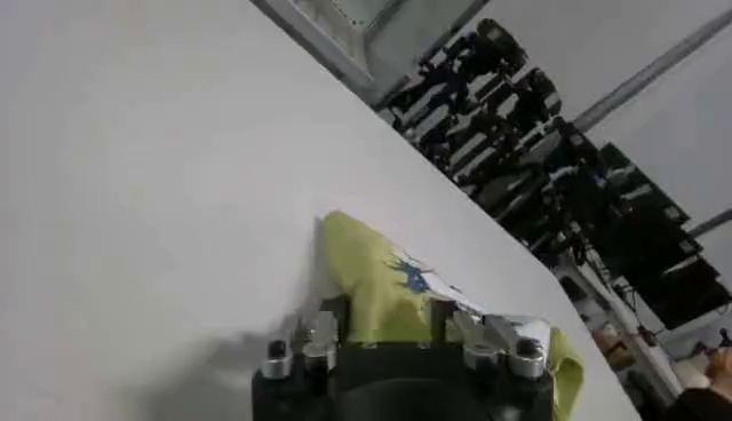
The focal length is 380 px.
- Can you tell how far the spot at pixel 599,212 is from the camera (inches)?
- ~58.2 inches
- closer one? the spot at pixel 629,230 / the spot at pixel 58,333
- The spot at pixel 58,333
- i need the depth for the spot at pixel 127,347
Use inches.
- ~5.1 inches
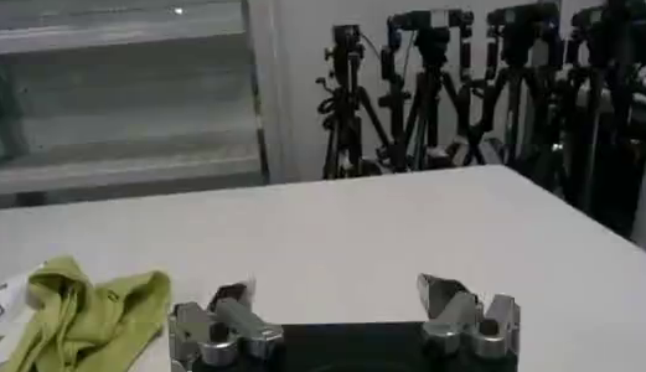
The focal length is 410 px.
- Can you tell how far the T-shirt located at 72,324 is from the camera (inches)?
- ~13.2 inches
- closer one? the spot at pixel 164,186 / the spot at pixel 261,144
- The spot at pixel 261,144
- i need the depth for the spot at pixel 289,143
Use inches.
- ~63.6 inches
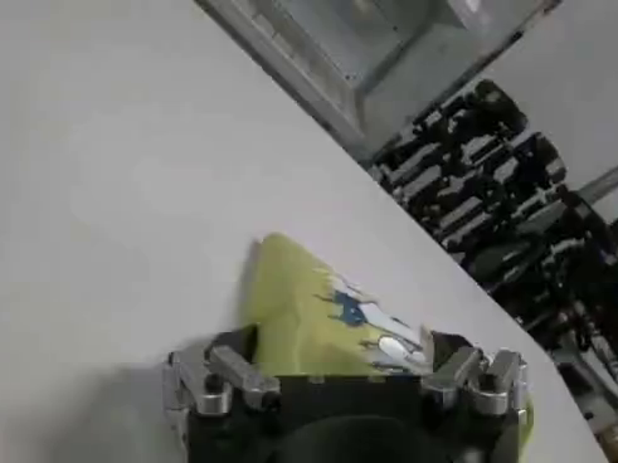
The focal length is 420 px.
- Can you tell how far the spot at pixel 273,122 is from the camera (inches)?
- ~17.3 inches
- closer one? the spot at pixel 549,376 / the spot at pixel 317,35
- The spot at pixel 549,376
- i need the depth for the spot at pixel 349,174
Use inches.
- ~21.0 inches
